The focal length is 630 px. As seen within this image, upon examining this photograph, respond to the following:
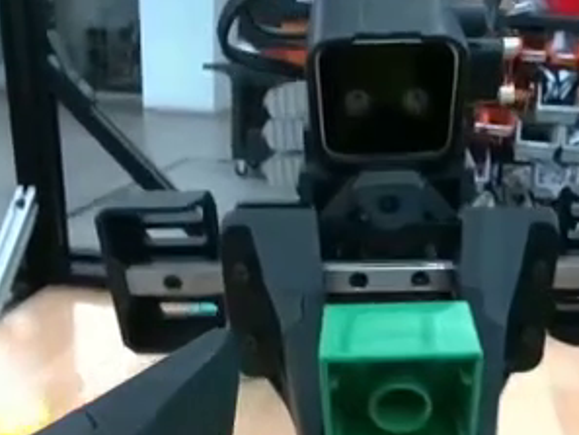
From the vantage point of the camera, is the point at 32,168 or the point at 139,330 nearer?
the point at 139,330

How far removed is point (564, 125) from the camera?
2.023 m

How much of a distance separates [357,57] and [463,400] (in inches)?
4.33

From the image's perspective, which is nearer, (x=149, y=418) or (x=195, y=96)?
(x=149, y=418)

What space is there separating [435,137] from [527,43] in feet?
6.522

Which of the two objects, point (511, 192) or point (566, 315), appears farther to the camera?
point (511, 192)

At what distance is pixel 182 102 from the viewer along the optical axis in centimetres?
543.3

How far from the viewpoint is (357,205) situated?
20.9 cm

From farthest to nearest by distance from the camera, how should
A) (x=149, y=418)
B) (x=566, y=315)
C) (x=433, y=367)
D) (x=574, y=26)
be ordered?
(x=574, y=26) > (x=566, y=315) > (x=433, y=367) > (x=149, y=418)

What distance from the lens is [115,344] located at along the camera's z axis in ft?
1.946

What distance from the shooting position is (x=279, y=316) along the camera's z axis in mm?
176

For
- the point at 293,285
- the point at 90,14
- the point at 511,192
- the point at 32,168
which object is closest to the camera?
the point at 293,285

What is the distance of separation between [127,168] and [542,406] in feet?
1.507

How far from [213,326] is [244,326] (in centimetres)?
2.7

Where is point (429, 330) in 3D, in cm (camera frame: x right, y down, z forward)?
(3.0, 2.4, 12.9)

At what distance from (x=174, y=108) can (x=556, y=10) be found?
385.9cm

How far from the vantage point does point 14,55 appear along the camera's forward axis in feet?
2.125

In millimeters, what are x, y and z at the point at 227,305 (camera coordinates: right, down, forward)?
(-18, 27, 198)

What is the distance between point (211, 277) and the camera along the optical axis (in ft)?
0.693

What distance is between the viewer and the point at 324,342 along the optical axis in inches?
5.07

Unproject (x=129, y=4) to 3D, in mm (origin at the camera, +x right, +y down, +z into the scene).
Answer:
(-1234, -1677, 5287)

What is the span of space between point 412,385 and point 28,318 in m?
0.588

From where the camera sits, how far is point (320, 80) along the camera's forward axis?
0.201 metres
